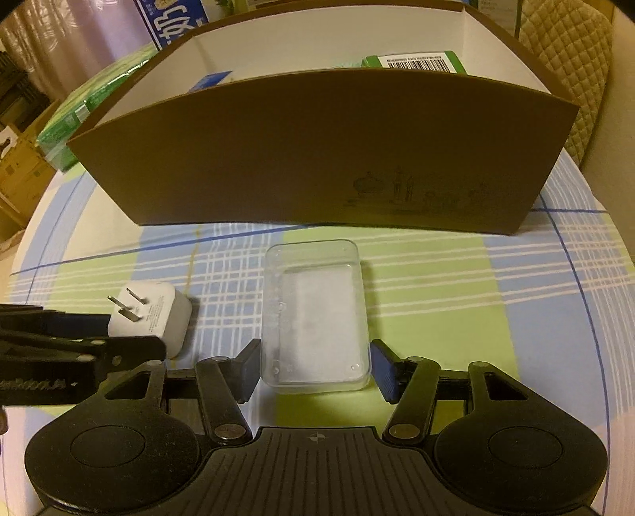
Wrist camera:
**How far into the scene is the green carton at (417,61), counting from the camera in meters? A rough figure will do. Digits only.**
0.12

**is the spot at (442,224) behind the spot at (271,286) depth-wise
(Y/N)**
Y

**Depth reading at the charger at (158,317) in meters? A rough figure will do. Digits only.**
0.17

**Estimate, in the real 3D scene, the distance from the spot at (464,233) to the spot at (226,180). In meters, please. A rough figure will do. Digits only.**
0.17

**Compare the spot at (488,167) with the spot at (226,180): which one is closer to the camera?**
spot at (488,167)

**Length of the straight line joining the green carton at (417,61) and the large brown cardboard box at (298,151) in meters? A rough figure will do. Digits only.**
0.08

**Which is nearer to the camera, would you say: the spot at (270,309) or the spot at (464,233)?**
spot at (270,309)

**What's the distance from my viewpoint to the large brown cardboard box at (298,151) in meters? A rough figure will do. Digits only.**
0.16

